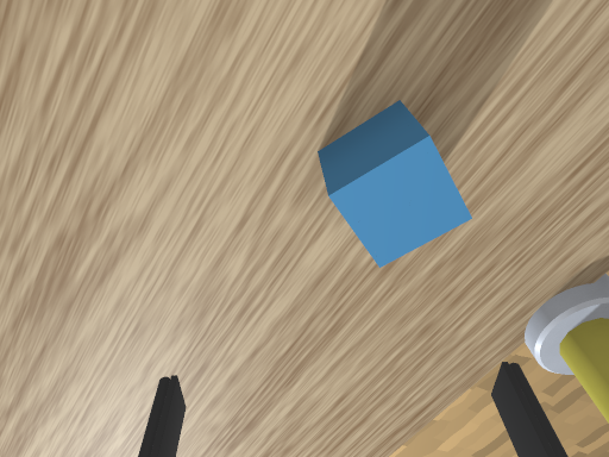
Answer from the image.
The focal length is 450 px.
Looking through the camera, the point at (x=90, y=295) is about 13.0 inches away.
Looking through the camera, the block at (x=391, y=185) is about 9.1 inches away.
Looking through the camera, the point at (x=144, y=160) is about 10.9 inches away.
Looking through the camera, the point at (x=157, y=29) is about 9.3 inches away.
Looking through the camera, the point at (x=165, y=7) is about 9.1 inches away.
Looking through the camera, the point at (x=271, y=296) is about 13.5 inches away.
